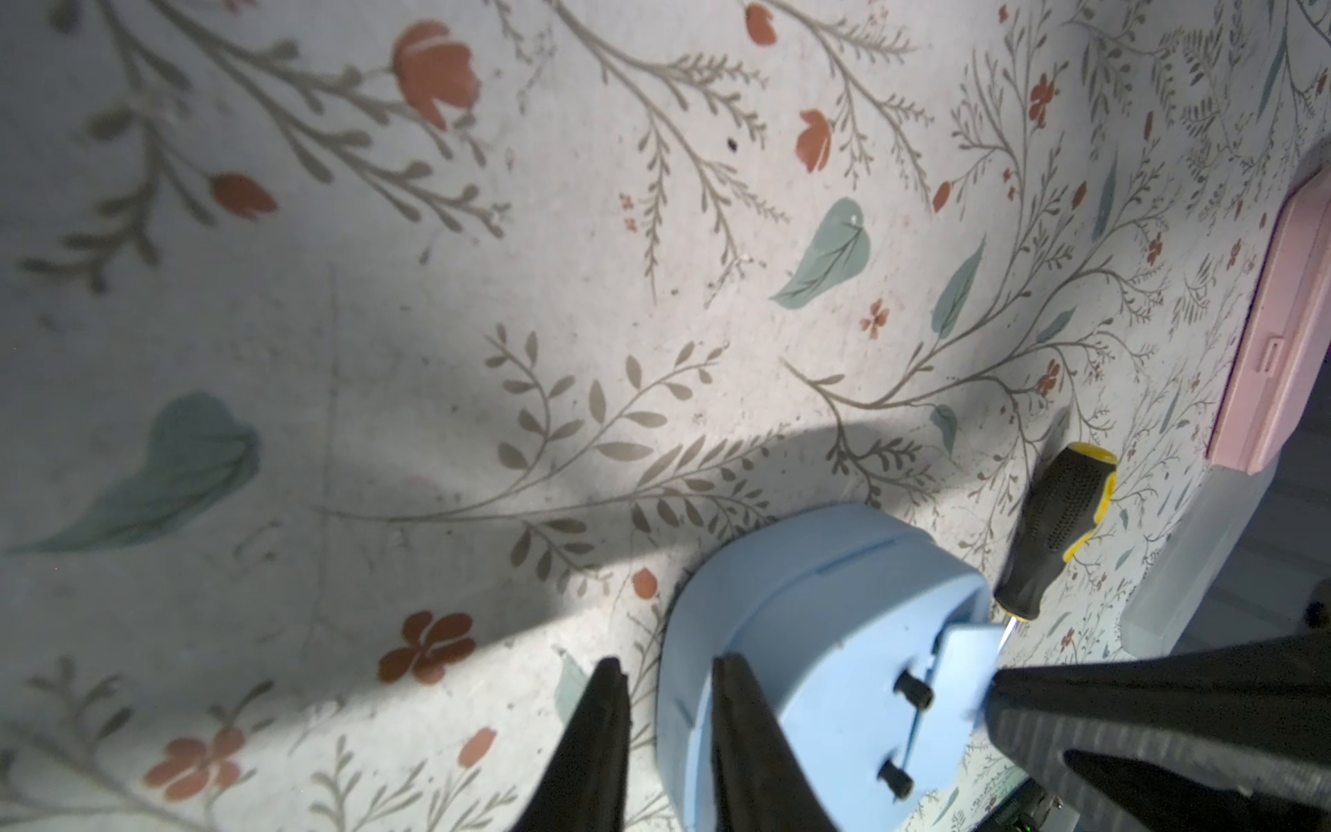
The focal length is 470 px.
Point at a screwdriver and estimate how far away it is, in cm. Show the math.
Location: (1065, 512)
Opposite edges: (999, 605), (1105, 449)
Apparent size = sqrt((1105 - 999)**2 + (605 - 449)**2) = 189 px
Physical size ~ 8.2 cm
Depth = focal length * physical size / apparent size = 470 * 8.2 / 189 = 20.4 cm
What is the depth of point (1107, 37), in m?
0.149
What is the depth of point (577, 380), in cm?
9.1
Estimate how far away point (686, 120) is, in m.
0.088
